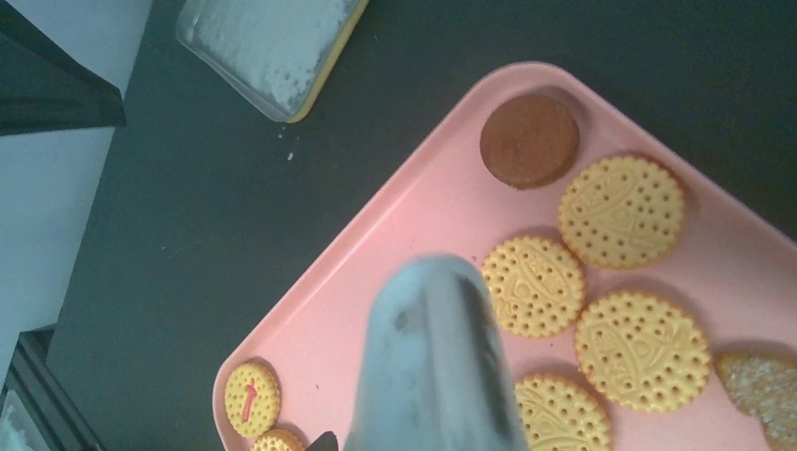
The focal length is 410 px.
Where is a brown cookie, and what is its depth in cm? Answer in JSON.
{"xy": [529, 141], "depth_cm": 18.7}
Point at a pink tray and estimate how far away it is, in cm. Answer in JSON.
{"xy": [441, 209], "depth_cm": 22.3}
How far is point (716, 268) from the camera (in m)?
0.16
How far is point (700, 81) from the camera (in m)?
0.17
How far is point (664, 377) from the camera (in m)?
0.15
